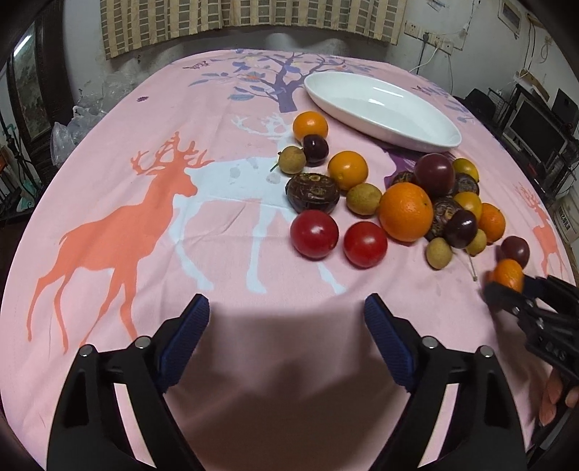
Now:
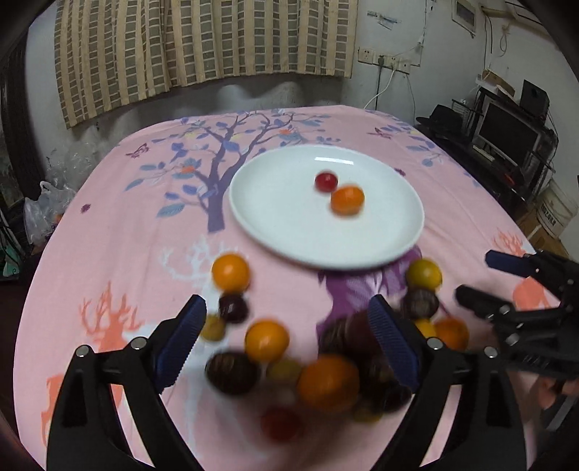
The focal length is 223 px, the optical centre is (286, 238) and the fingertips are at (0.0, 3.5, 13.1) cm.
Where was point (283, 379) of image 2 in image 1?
[365, 199]
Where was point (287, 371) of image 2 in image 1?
[369, 190]
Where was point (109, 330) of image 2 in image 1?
[172, 163]
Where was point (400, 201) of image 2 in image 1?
[441, 127]
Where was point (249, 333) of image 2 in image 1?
[333, 160]
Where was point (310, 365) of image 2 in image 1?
[391, 185]
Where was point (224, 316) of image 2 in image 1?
[306, 150]
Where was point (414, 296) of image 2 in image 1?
[460, 179]
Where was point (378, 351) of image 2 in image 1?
[443, 190]
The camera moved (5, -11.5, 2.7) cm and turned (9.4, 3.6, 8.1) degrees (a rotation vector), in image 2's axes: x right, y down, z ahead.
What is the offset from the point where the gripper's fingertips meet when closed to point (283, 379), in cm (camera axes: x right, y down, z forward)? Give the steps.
Match in image 1: (365, 199)
Lens distortion: too large to triangulate
Depth: about 14.1 cm
Right of the camera: about -0.2 cm
Down from the camera: about 10.4 cm
From the fingertips = (right, down, depth) - fingertips = (-0.2, 10.4, 14.1) - (0.0, 3.5, 13.1) = (-0.2, 6.9, 1.0) cm
Between the fingers? no
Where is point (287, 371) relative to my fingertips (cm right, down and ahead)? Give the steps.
Match in image 1: (369, 190)
Lens distortion: too large to triangulate
Depth: about 14.3 cm
Right of the camera: about 0.1 cm
Down from the camera: about 9.8 cm
From the fingertips = (right, down, depth) - fingertips = (0.1, 9.8, 14.3) - (0.0, 3.5, 13.1) = (0.1, 6.3, 1.2) cm
Between the fingers? no
